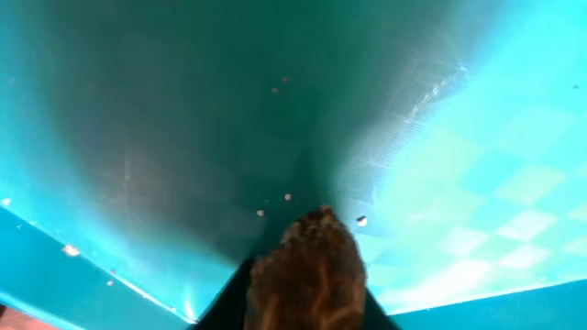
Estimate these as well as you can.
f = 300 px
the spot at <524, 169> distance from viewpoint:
3 in
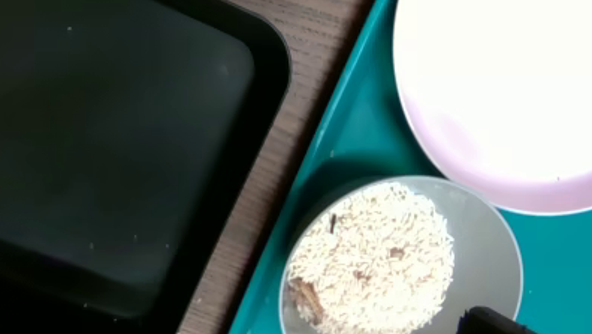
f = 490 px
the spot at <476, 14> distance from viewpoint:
10 in
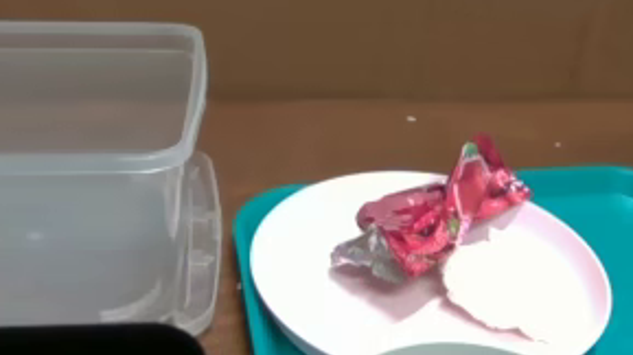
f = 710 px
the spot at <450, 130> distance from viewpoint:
23 in
